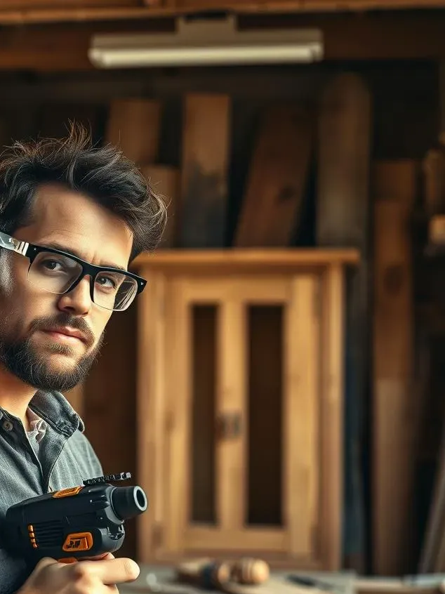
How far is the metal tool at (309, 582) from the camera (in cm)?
439.8
